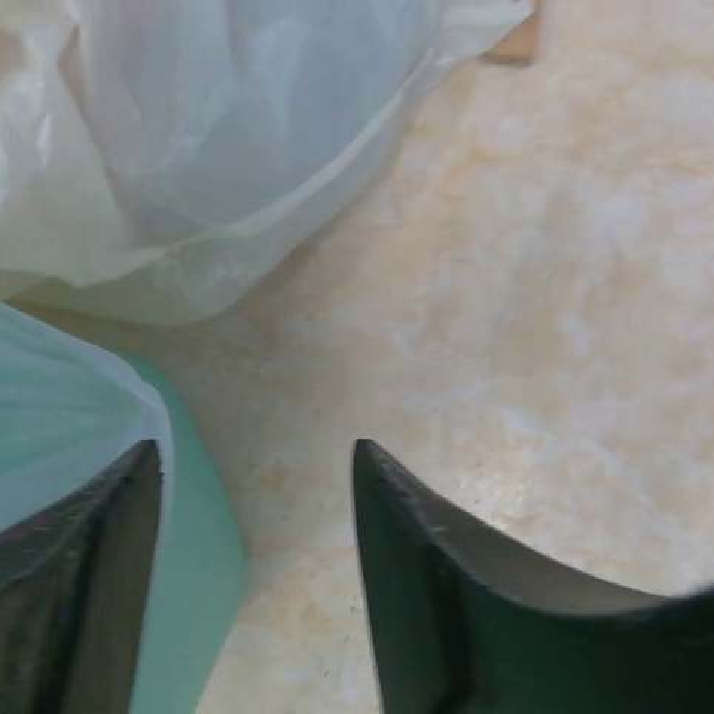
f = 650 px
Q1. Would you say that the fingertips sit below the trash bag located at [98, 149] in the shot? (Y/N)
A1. Y.

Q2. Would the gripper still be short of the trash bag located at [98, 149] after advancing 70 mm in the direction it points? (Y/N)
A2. Y.

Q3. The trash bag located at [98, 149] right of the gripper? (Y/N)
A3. N.

